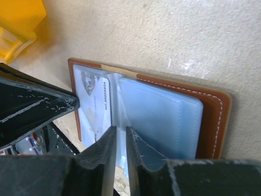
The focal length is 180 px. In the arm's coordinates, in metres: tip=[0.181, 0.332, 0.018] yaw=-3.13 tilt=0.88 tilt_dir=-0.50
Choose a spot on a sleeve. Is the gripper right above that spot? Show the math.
Sleeve: pixel (118, 102)
Going straight down, the gripper lands at: (122, 130)
Error right in the picture ~ -0.006 m
Error up in the picture ~ 0.025 m
Picture right, in the arm's axes = (cos(yaw), sin(yaw)) = (cos(-3.13), sin(-3.13)) = (-1.000, -0.012)
Picture up, in the arm's axes = (-sin(yaw), cos(yaw)) = (0.012, -1.000)
Move = error right * picture right + error up * picture up = -0.006 * (-1.000, -0.012) + 0.025 * (0.012, -1.000) = (0.006, -0.025) m
Target = tip + move = (0.181, 0.332) + (0.006, -0.025) = (0.187, 0.307) m
Length of the move = sqrt(0.006**2 + (-0.025)**2) = 0.026 m
Lined up (within 0.02 m)? 0.026 >= 0.02, so no
